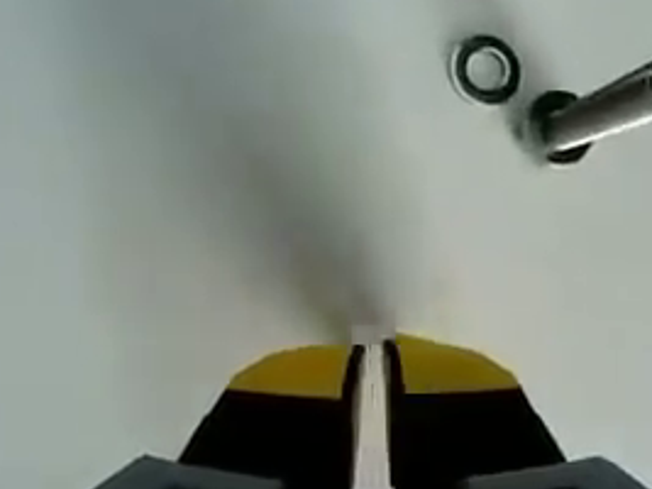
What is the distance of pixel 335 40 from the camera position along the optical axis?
0.13 metres

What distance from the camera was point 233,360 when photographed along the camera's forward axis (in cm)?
13.8

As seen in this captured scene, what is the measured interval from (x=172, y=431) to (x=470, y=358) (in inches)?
3.48

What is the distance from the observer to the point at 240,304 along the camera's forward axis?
137 millimetres

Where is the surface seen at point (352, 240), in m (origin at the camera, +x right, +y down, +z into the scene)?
(0.007, -0.001, 0.135)

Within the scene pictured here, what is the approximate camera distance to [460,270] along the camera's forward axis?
5.29 inches

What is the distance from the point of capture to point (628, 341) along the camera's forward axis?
0.443 ft

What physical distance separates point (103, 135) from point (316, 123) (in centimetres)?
6.1

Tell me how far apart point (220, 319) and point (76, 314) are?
0.144 feet

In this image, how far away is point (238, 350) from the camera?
0.453 ft

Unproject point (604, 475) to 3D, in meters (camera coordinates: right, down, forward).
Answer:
(0.039, 0.037, 0.063)

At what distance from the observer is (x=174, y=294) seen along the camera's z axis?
137 millimetres

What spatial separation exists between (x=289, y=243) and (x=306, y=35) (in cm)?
5.6

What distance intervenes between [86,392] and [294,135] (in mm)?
99

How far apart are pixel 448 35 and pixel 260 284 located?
84 millimetres

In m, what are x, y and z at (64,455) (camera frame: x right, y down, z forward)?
(-0.083, 0.074, 0.143)

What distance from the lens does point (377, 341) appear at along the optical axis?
13.7 cm

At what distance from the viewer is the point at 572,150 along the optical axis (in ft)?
0.41
